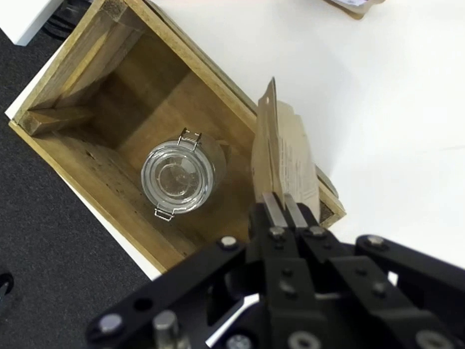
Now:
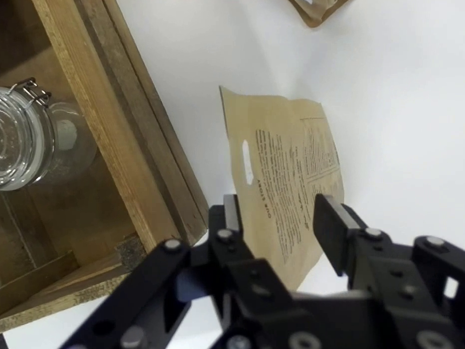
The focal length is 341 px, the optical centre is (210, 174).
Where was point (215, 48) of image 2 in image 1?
[290, 59]
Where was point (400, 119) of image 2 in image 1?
[443, 61]
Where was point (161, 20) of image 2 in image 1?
[242, 53]
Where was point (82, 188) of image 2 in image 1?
[220, 194]
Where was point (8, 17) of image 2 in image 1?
[122, 92]
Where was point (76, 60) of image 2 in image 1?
[239, 105]
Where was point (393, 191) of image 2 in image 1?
[454, 112]
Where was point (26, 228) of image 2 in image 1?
[191, 236]
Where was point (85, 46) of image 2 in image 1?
[231, 94]
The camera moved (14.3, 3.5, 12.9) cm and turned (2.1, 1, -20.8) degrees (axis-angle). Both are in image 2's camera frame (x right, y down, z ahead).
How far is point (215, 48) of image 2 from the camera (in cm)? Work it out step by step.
Match in image 1: (290, 59)
Lens distortion: small
With the camera's turn undone = (290, 59) rotated by (-2.1, -1, 20.8) degrees = (316, 107)
Parallax in x = 316 - 215 = 101 px
Pixels from centre = 316 - 210 = 106 px
Depth = (focal length * move right - pixels from centre * move ahead) / parallax = (341 * 14.3 - 106 * 12.9) / 101 = (4876.3 - 1367.4) / 101 = 3508.9 / 101 = 34.7 cm
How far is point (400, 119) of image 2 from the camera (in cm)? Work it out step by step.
Match in image 1: (443, 61)
Lens distortion: small
With the camera's turn undone = (443, 61) rotated by (-2.1, -1, 20.8) degrees = (455, 163)
Parallax in x = 455 - 400 = 55 px
Pixels from centre = 455 - 210 = 245 px
Depth = (focal length * move right - pixels from centre * move ahead) / parallax = (341 * 14.3 - 245 * 12.9) / 55 = (4876.3 - 3160.5) / 55 = 1715.8 / 55 = 31.2 cm
